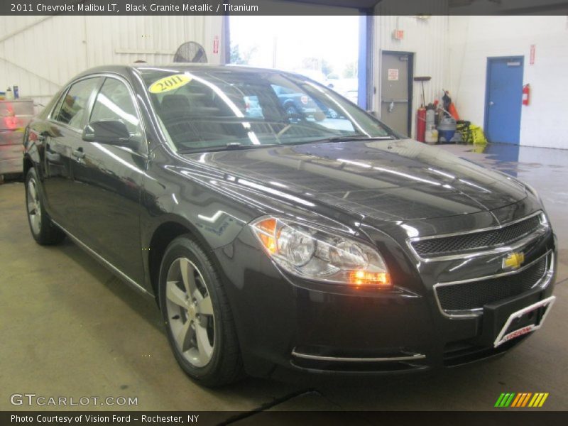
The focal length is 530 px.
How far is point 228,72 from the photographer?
10.2 ft

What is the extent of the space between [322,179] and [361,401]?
91 centimetres

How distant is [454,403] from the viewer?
7.08 ft

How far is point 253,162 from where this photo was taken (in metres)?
2.36

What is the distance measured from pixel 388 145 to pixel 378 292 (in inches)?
51.8

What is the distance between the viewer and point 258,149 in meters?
2.60

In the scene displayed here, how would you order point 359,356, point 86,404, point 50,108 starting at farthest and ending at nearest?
point 50,108
point 86,404
point 359,356

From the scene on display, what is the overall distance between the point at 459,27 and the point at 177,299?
43.6 feet

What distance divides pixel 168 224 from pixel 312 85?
5.27ft

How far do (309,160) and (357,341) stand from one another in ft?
3.15

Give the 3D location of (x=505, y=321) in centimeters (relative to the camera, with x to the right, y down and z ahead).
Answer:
(78, 38, 188)

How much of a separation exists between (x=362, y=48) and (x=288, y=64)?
1.97m

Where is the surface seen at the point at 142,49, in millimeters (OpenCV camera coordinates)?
(-2436, -2815, 9156)

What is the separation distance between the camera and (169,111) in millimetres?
2666

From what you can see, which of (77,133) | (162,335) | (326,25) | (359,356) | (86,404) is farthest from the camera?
(326,25)

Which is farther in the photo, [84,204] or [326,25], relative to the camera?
[326,25]

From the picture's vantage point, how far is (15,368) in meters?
2.45

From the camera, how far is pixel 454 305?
71.7 inches

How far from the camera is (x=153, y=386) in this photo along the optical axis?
2.29 meters

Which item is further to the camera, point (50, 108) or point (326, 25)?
point (326, 25)

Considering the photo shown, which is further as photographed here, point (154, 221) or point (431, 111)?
point (431, 111)

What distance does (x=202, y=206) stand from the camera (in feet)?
6.89

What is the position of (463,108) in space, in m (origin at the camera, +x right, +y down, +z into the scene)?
(4.62, -2.68, 13.71)
